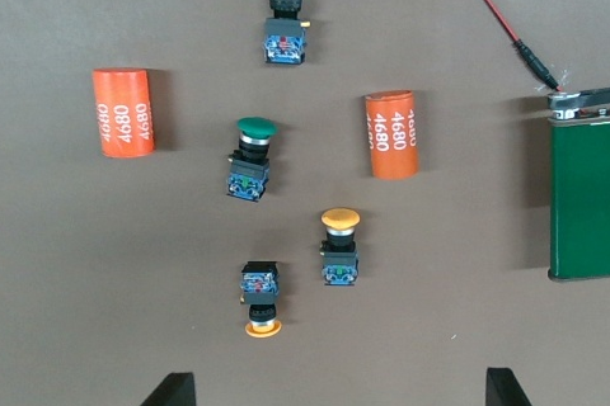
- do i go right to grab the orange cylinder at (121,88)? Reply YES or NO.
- NO.
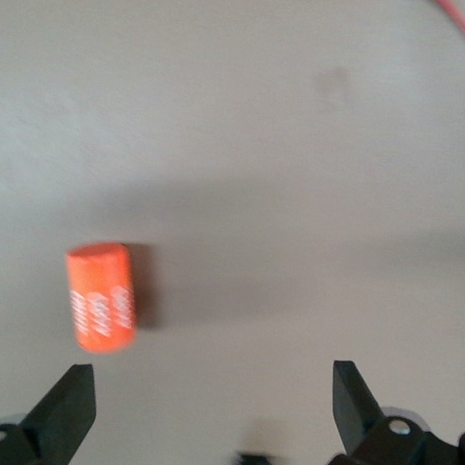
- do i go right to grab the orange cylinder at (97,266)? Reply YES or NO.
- NO.
